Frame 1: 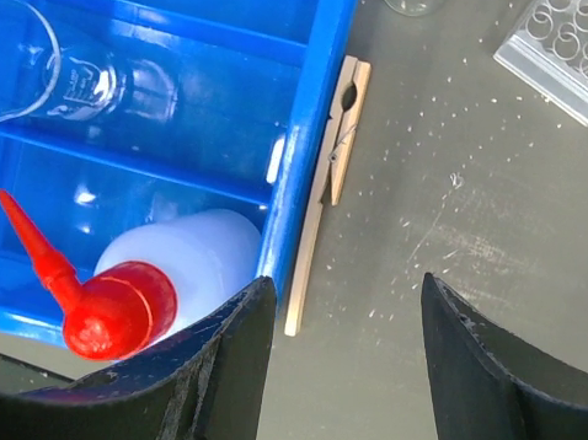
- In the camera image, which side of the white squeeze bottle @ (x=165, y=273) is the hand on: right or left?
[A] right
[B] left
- A
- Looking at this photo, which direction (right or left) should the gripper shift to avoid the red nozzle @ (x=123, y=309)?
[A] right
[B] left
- A
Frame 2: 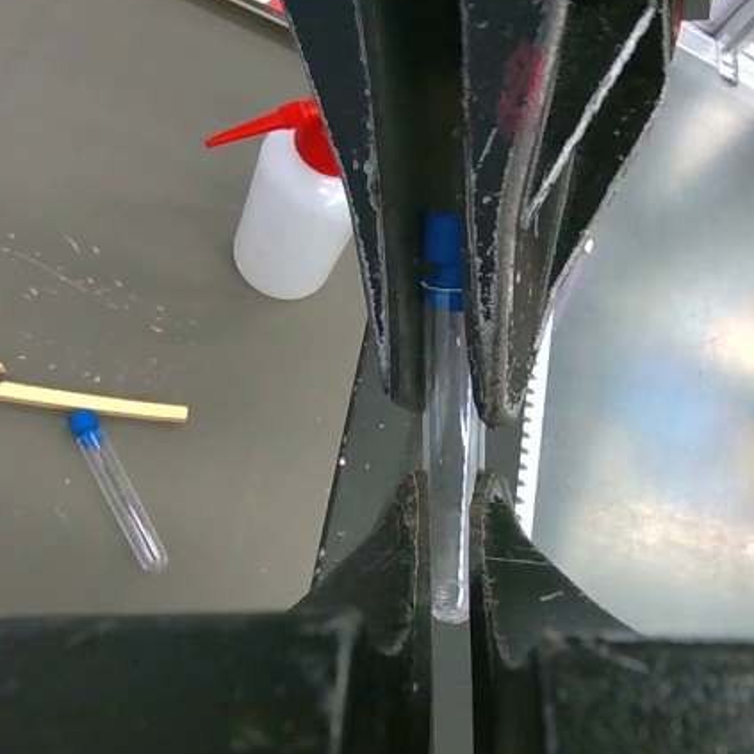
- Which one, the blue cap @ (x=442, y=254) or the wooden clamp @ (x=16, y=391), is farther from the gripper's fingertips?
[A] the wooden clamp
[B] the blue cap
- A
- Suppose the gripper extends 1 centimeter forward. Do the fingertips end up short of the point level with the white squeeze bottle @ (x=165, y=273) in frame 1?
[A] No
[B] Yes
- B
